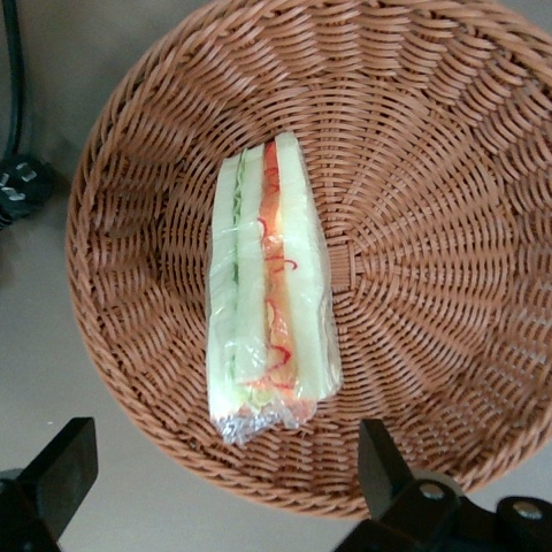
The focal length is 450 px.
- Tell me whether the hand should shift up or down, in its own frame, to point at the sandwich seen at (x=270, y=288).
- Up.
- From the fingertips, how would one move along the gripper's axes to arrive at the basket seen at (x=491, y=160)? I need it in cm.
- 14 cm to the right, then 11 cm up, then 11 cm forward.
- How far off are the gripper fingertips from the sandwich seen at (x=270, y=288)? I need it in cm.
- Approximately 6 cm.
